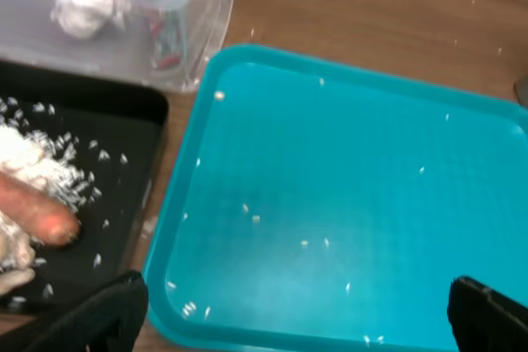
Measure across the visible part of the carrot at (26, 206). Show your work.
Real size ~ 2.5 cm
Edge pixels: (17, 223), (36, 190)
Size in the image = sqrt((36 - 17)**2 + (223 - 190)**2) = 38 px
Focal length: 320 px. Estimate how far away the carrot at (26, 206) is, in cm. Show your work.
Depth = focal length * real size / size in the image = 320 * 2.5 / 38 = 21.1 cm
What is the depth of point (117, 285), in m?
0.081
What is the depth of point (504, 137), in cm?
38.7
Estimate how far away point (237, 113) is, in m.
0.326
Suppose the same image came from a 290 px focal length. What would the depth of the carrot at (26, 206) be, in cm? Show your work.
Depth = focal length * real size / size in the image = 290 * 2.5 / 38 = 19.1 cm
